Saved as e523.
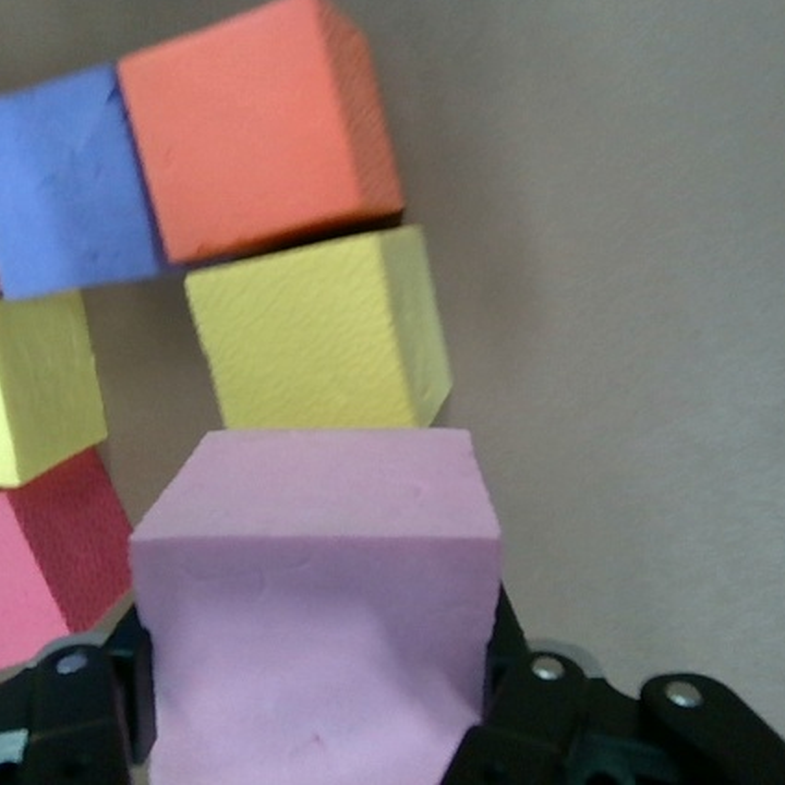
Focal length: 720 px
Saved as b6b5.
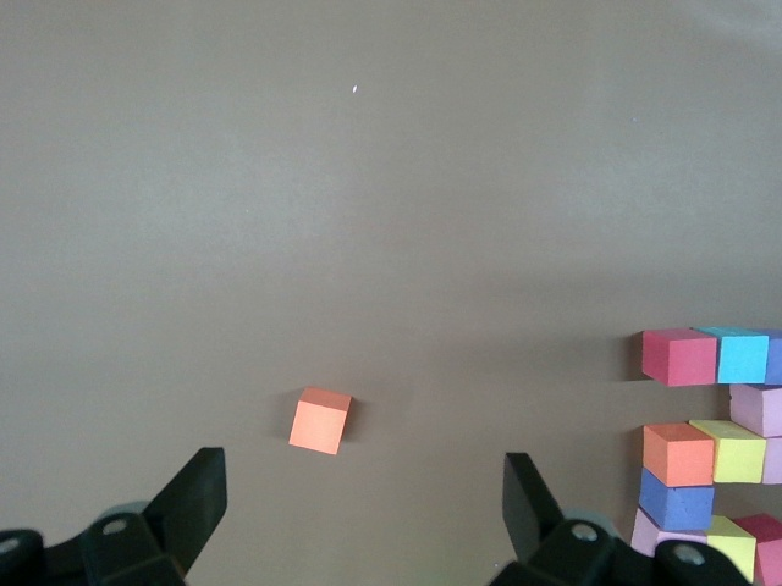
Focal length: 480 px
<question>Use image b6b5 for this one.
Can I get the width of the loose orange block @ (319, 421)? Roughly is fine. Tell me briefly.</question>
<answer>It measures about 6 centimetres.</answer>
